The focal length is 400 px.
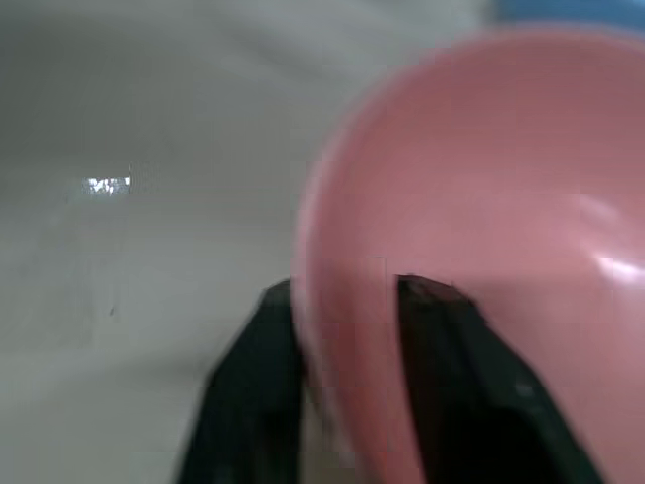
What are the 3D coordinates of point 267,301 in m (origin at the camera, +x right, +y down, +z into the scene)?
(-0.009, 0.011, 0.076)

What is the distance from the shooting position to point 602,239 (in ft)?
0.427

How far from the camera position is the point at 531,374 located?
63 millimetres

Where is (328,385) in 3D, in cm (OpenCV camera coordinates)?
(0.2, 2.6, 7.3)

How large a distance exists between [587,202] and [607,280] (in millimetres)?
27

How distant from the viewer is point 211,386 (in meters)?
0.063

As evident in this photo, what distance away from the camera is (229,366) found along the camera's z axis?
0.064 meters

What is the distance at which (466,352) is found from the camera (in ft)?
0.213

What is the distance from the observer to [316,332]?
7.5 centimetres

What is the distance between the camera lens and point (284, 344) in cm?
6.7

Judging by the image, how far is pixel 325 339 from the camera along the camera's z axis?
0.082m

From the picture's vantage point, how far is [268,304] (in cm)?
7.5

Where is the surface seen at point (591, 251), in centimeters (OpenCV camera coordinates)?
(9.0, 0.3, 13.0)

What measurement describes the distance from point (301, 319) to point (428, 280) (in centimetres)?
3.2
